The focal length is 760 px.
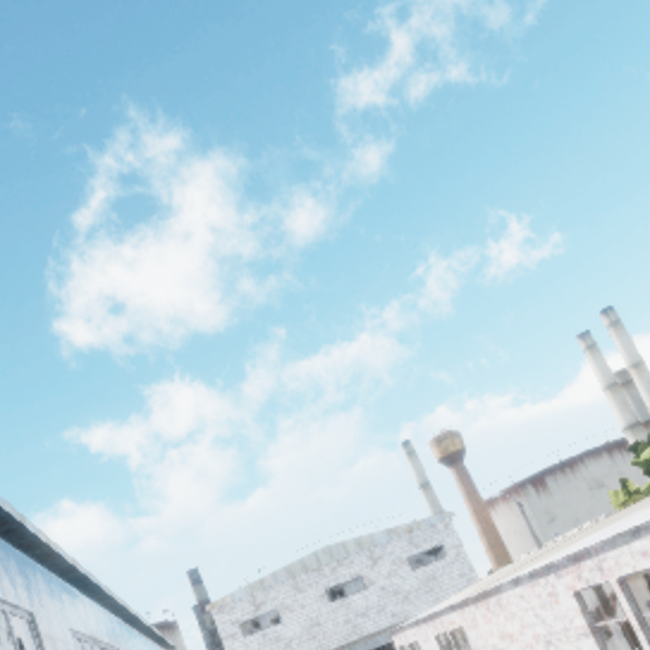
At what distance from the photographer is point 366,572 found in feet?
170

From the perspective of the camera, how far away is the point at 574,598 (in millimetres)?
15824

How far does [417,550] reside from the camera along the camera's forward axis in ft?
174

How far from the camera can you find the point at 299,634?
49405mm

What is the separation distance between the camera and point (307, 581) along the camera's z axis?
168 ft

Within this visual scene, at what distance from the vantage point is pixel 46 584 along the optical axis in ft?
37.6

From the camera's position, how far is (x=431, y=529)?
5398 cm

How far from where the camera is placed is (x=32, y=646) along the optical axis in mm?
9495

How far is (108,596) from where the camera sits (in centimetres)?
1572
